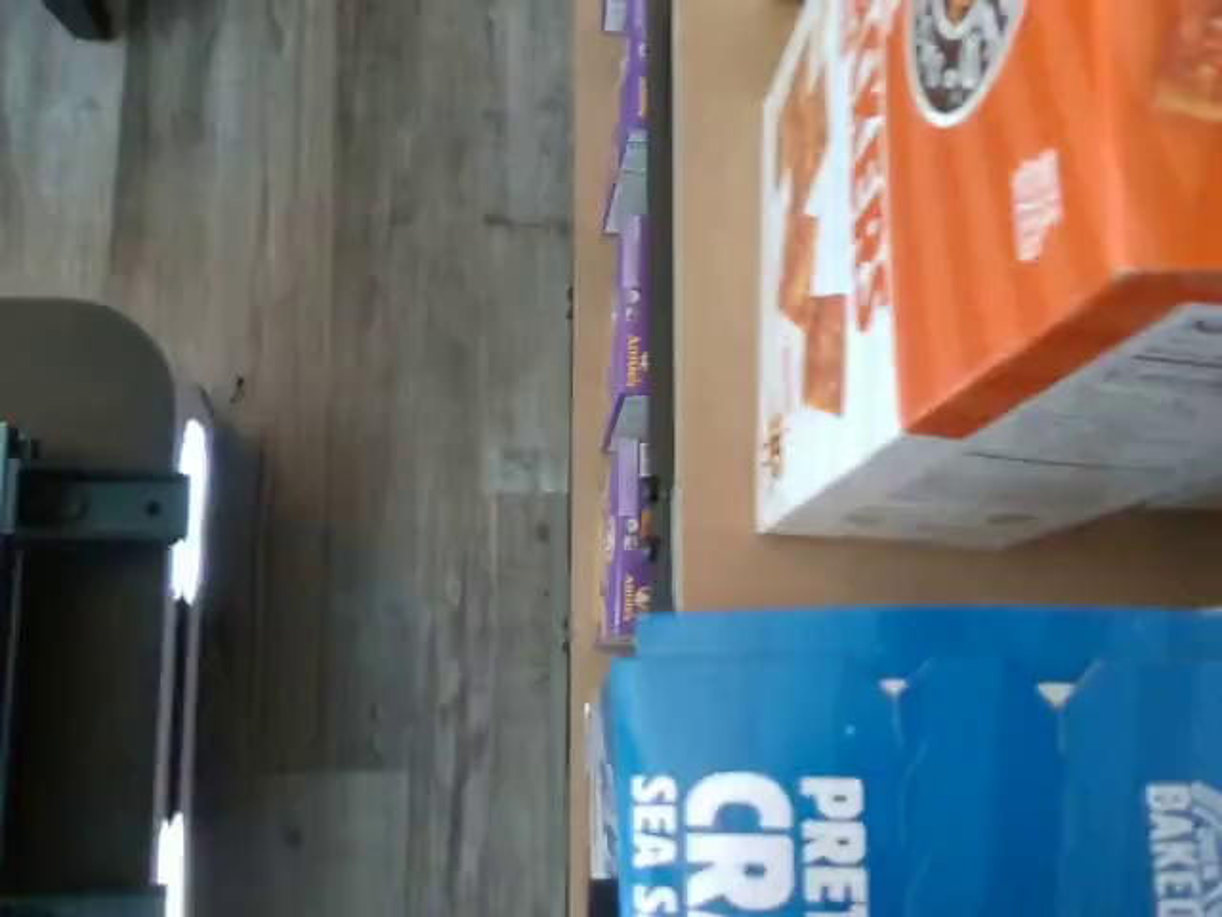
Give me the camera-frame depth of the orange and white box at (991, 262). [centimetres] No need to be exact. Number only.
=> 17
